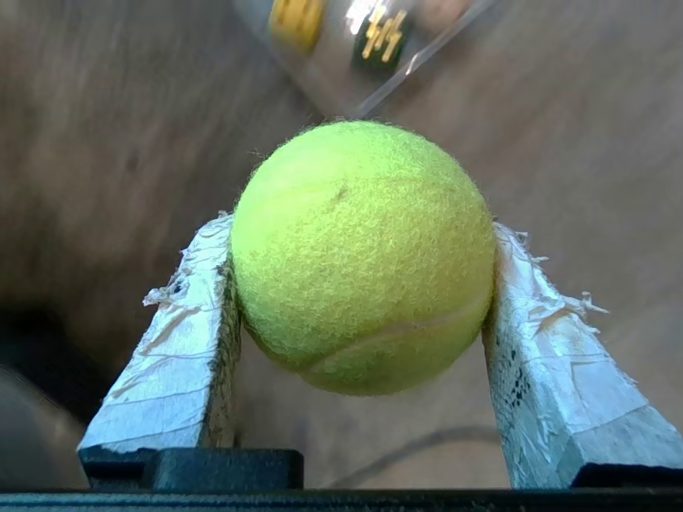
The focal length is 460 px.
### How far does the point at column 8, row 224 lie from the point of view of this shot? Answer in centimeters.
53.1 centimeters

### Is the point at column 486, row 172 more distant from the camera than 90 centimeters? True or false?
false

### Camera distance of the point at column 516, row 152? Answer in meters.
0.573 meters

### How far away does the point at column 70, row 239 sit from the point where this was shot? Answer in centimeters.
53.7 centimeters

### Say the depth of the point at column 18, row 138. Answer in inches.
20.7 inches

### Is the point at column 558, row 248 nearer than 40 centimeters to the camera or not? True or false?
false

